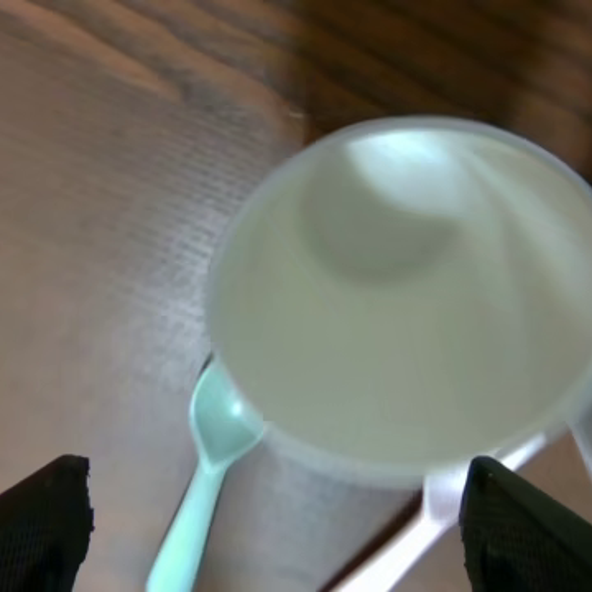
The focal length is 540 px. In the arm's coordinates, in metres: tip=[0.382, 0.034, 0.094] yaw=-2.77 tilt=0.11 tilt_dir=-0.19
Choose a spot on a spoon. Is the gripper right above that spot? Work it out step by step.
Spoon: at (224, 426)
Where the gripper would land: (271, 412)
Offset right in the image ~ -0.025 m
Offset up in the image ~ -0.062 m
Image right, in the arm's axes = (cos(yaw), sin(yaw)) = (cos(-2.77), sin(-2.77)) = (-0.932, -0.363)
Image up, in the arm's axes = (-sin(yaw), cos(yaw)) = (0.363, -0.932)
Move = offset right * image right + offset up * image up = -0.025 * (-0.932, -0.363) + (-0.062) * (0.363, -0.932) = (0.001, 0.067) m
Target = tip + move = (0.382, 0.034) + (0.001, 0.067) = (0.383, 0.101) m
Distance to move = sqrt(0.001**2 + 0.067**2) = 0.067 m
Lined up (within 0.02 m)? 0.067 >= 0.02, so no
